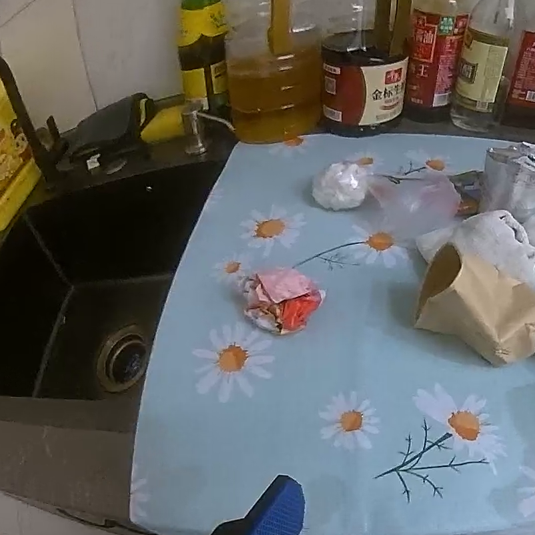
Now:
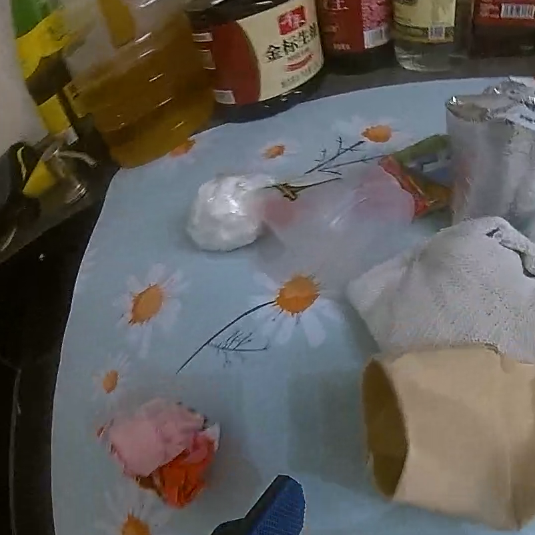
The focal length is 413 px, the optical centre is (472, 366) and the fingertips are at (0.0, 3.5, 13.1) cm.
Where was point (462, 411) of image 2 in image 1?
[476, 280]
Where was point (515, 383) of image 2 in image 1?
[504, 285]
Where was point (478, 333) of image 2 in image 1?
[488, 260]
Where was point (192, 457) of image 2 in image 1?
[311, 298]
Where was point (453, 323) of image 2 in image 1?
[475, 254]
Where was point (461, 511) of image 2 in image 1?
[467, 338]
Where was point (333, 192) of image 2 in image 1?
[414, 187]
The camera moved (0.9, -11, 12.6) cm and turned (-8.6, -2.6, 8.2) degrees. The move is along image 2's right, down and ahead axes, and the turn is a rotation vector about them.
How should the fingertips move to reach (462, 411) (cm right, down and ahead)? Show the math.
In image 1: (476, 280)
Lens distortion: small
Without the rotation = (476, 280) rotated by (8.6, 2.6, -8.2) degrees = (478, 212)
Parallax in y = 212 − 411 = -199 px
Pixels from centre = 212 − 366 = -154 px
Depth = (focal length × move down − pixels from centre × move ahead) / parallax = (413 × (-11) − (-154) × 12.6) / (-199) = (-4543 − (-1940.4)) / (-199) = -2602.6 / (-199) = 13.1 cm
Right of the camera = (x − centre x) × depth / focal length = (462 − 472) × 13.1 / 413 = -0.3 cm
Down from the camera = (y − centre y) × depth / focal length = (411 − 366) × 13.1 / 413 = 1.4 cm
Offset = (right, down, depth) − fingertips = (-0.3, 1.4, 13.1) − (0.0, 3.5, 13.1) = (-0.3, -2.1, 0.0) cm
If I closed now, would that point be between the fingertips? no
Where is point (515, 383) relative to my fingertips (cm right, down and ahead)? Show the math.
In image 1: (504, 285)
Lens distortion: small
Without the rotation = (504, 285) rotated by (8.6, 2.6, -8.2) degrees = (508, 213)
Parallax in y = 213 − 383 = -170 px
Pixels from centre = 213 − 366 = -153 px
Depth = (focal length × move down − pixels from centre × move ahead) / parallax = (413 × (-11) − (-153) × 12.6) / (-170) = (-4543 − (-1927.8)) / (-170) = -2615.2 / (-170) = 15.4 cm
Right of the camera = (x − centre x) × depth / focal length = (515 − 472) × 15.4 / 413 = 1.6 cm
Down from the camera = (y − centre y) × depth / focal length = (383 − 366) × 15.4 / 413 = 0.6 cm
Offset = (right, down, depth) − fingertips = (1.6, 0.6, 15.4) − (0.0, 3.5, 13.1) = (1.6, -2.9, 2.3) cm
If I closed now, would that point be between the fingertips? no
